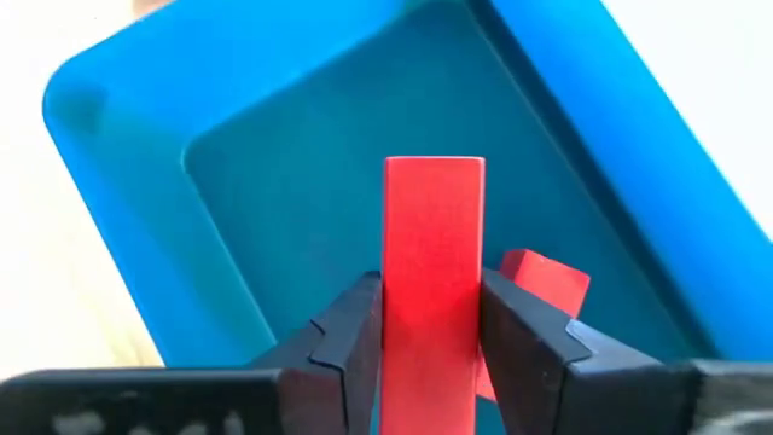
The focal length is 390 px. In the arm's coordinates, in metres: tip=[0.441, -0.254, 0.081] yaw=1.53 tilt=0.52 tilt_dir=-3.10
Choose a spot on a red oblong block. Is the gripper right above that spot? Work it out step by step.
Red oblong block: pixel (434, 266)
Going straight down, the gripper lands at: (430, 285)
Offset right in the image ≈ 0.000 m
Offset up in the image ≈ 0.004 m
Image right, in the arm's axes = (cos(yaw), sin(yaw)) = (cos(1.53), sin(1.53)) = (0.041, 0.999)
Image up, in the arm's axes = (-sin(yaw), cos(yaw)) = (-0.999, 0.041)
Move = offset right × image right + offset up × image up = 0.000 × (0.041, 0.999) + 0.004 × (-0.999, 0.041) = (-0.004, 0.000) m
Target = tip + move = (0.441, -0.254) + (-0.004, 0.000) = (0.437, -0.254) m
Length of the move = √((-0.004)² + 0.000²) = 0.004 m
Lined up (within 0.02 m)? 0.004 < 0.02, so yes
